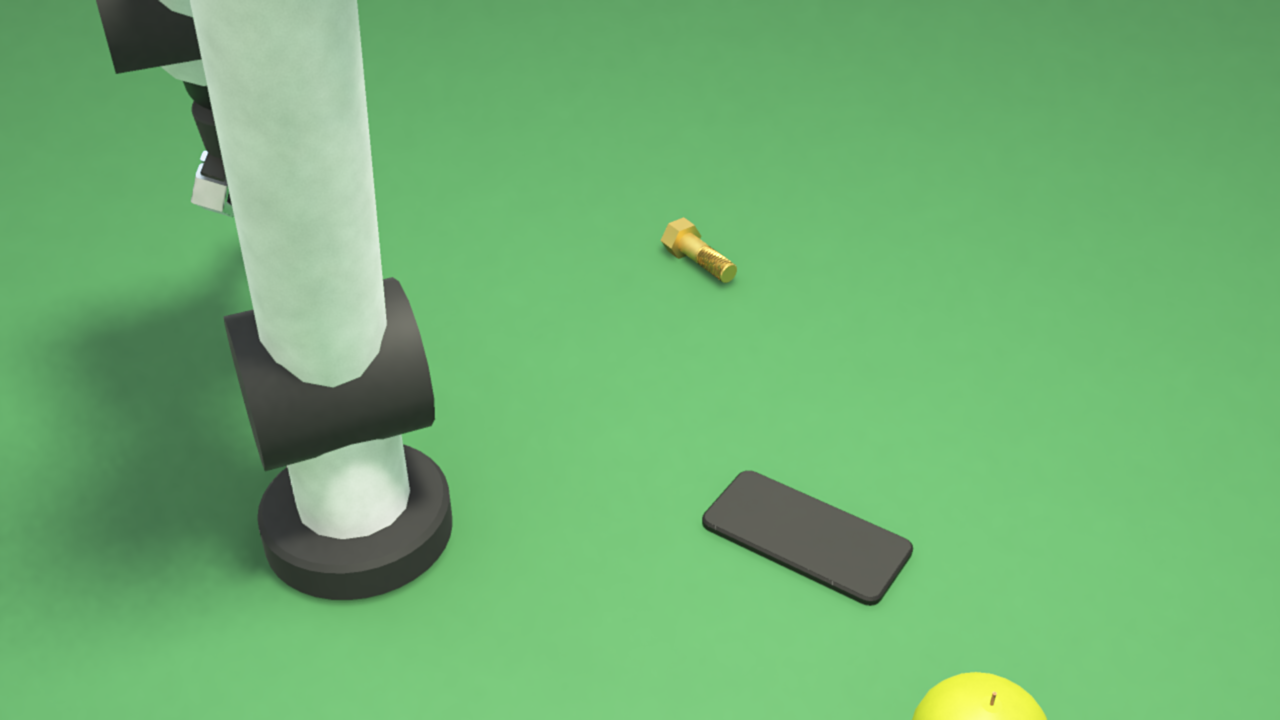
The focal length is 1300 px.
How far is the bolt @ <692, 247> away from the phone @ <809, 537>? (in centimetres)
36.2 cm
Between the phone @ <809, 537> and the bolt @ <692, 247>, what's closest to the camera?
the phone
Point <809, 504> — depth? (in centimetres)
95.7 cm
